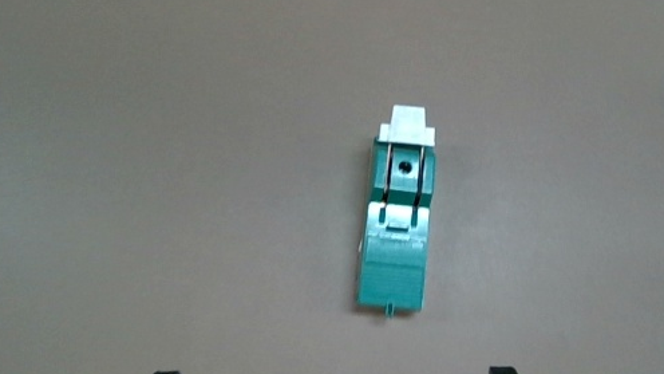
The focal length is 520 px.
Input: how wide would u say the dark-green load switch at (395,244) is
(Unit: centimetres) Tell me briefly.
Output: Around 4.1 cm across.
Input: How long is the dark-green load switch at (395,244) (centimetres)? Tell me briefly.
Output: Maybe 14.0 cm.
